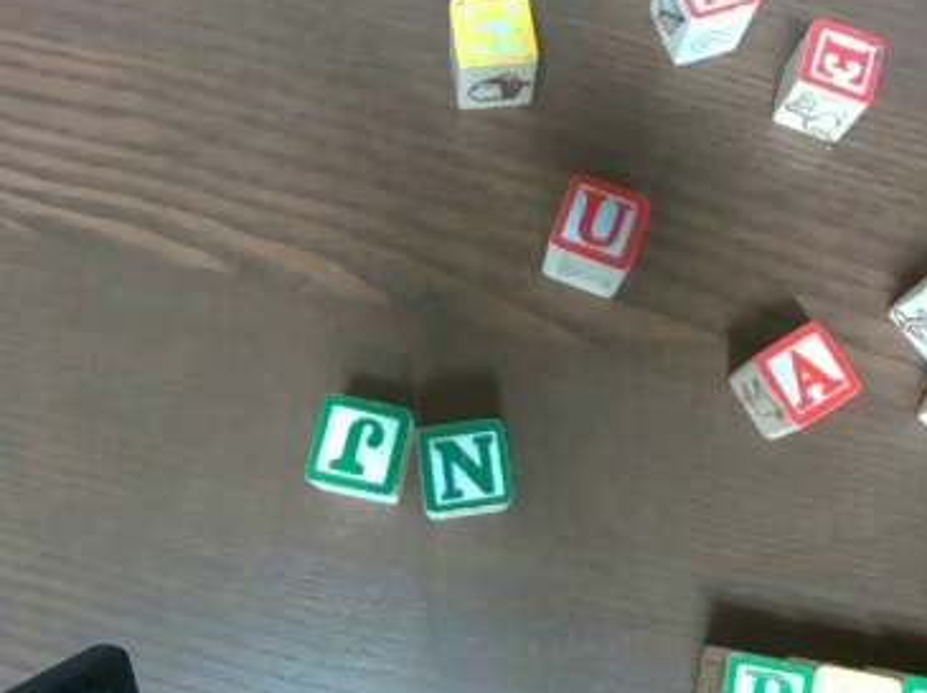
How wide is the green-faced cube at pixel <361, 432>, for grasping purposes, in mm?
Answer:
Around 30 mm across.
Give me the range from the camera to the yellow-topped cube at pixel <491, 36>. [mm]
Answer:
Close to 306 mm.
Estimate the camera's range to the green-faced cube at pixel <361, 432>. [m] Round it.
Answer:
Maybe 0.27 m.
